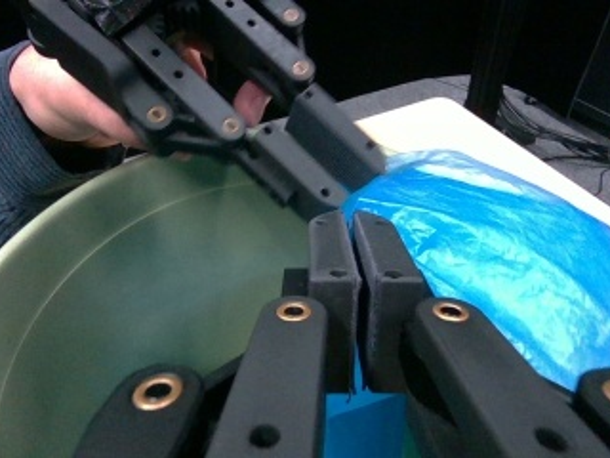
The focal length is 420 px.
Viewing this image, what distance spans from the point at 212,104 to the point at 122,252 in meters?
0.126

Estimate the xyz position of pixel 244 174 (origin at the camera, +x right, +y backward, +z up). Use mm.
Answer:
(-34, -238, 31)

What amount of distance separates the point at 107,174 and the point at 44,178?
52 millimetres

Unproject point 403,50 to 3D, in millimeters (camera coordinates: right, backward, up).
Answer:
(359, -1507, 652)

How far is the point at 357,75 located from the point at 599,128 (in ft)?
2.837

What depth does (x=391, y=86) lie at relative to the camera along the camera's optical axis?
1590 millimetres

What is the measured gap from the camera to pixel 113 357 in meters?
0.238

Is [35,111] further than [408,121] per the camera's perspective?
No

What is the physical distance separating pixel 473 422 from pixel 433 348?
0.013m

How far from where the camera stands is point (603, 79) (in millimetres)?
1351

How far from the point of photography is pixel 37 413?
0.627 ft

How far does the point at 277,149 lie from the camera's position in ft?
0.469

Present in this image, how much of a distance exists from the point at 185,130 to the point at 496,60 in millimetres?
1497

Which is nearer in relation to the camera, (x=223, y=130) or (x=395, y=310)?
(x=395, y=310)

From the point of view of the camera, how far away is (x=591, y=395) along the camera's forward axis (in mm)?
52

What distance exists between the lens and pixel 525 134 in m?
1.513

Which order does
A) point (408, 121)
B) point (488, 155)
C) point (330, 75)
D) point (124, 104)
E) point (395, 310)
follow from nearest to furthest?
point (395, 310) → point (124, 104) → point (488, 155) → point (408, 121) → point (330, 75)

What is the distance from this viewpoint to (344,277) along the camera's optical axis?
0.255ft

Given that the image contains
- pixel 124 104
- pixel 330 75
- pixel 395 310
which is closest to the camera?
pixel 395 310

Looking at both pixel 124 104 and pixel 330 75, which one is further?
pixel 330 75

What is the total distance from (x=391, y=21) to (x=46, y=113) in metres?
1.445

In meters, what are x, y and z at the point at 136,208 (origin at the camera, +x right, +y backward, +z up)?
(-0.091, -0.225, 0.011)

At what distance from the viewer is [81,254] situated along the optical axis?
0.210 meters
